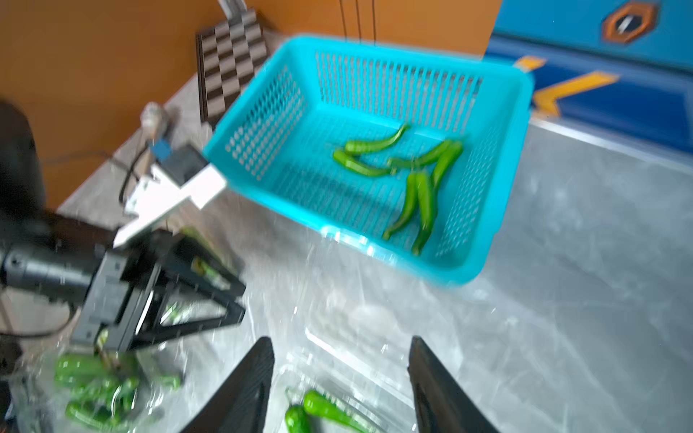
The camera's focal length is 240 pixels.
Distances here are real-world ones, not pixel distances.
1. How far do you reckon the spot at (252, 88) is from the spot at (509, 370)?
0.463 meters
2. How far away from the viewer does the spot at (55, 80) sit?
0.448 meters
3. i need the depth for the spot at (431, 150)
0.361 meters
